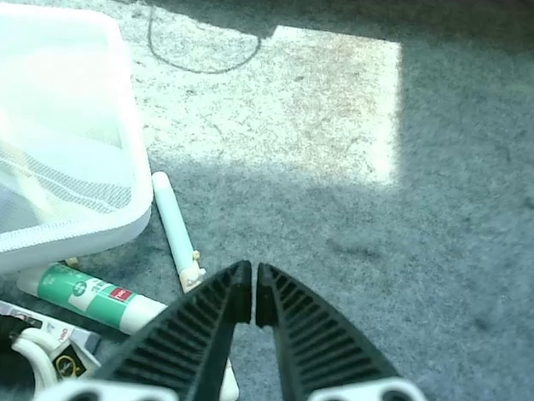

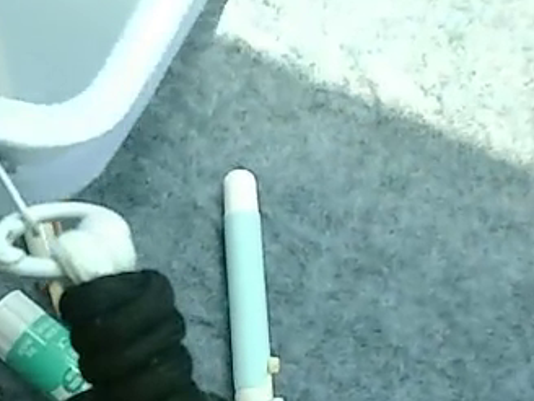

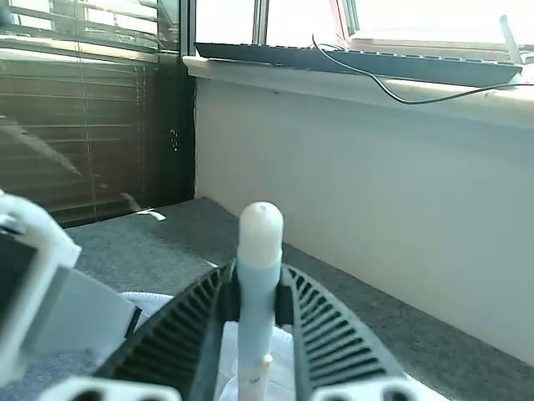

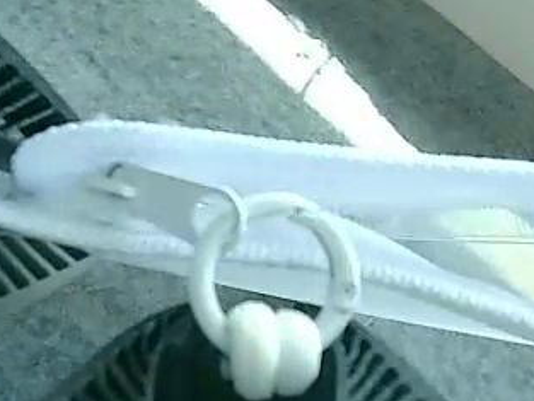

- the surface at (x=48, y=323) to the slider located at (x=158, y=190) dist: 6.3 in
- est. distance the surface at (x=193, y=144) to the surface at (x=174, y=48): 10.2 in
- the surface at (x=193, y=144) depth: 5.2 in
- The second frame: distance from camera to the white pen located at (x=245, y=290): 9.2 in
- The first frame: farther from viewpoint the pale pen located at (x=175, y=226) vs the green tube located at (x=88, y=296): the pale pen
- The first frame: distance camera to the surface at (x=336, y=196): 10.3 in
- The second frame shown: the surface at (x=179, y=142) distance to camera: 10.0 in
